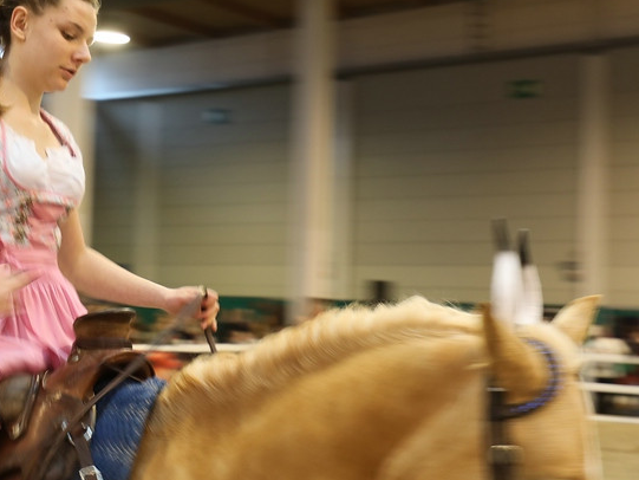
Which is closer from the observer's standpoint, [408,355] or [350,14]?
[408,355]

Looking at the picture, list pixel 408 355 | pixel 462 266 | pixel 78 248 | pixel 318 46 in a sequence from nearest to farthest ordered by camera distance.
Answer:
1. pixel 408 355
2. pixel 78 248
3. pixel 318 46
4. pixel 462 266

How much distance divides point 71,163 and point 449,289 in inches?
543

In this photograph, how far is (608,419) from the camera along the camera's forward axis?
12.0 meters

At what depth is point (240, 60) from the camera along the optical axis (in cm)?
1738

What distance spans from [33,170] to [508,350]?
84 cm

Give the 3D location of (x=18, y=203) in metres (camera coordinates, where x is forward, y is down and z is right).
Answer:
(1.64, -0.06, -0.51)

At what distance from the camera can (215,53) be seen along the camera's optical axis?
17.7 meters

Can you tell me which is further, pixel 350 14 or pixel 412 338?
pixel 350 14

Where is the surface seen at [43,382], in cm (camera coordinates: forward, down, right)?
(162, 24, -46)

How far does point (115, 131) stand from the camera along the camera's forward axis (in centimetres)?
1944

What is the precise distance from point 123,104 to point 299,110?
288 inches

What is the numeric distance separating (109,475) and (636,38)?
544 inches

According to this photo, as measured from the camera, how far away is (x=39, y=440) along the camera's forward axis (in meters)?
1.53

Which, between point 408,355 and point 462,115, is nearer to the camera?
point 408,355

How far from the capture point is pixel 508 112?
15341mm

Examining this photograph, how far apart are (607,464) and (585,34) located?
7914mm

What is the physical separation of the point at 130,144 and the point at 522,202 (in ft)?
26.6

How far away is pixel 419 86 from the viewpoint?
1611 centimetres

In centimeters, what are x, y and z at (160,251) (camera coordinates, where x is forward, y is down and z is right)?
(1909, 22, -313)

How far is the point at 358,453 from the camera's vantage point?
147 cm

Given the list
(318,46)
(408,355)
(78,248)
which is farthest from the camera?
(318,46)

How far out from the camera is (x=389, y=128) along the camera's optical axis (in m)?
16.4
